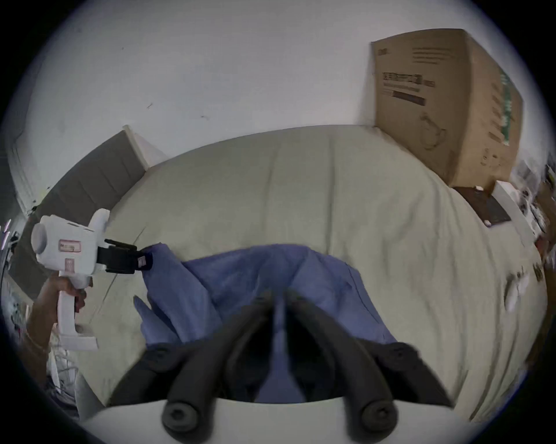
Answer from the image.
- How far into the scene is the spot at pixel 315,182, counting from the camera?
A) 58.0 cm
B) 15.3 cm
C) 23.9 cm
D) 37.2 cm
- D) 37.2 cm
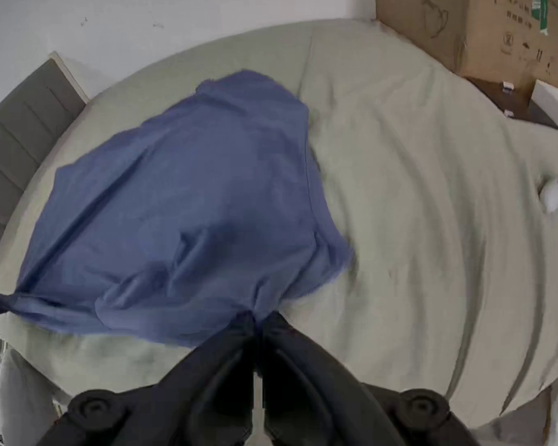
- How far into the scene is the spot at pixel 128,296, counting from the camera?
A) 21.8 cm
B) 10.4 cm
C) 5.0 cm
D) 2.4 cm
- A) 21.8 cm
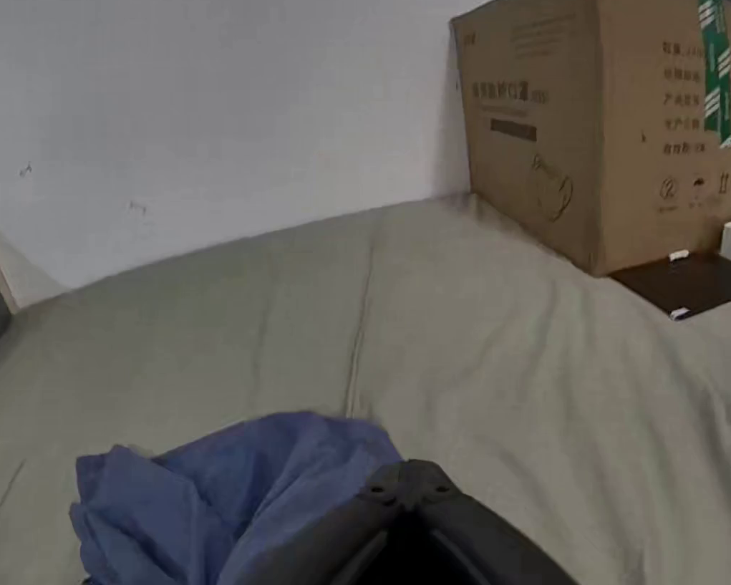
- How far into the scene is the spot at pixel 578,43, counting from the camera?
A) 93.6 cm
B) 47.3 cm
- B) 47.3 cm
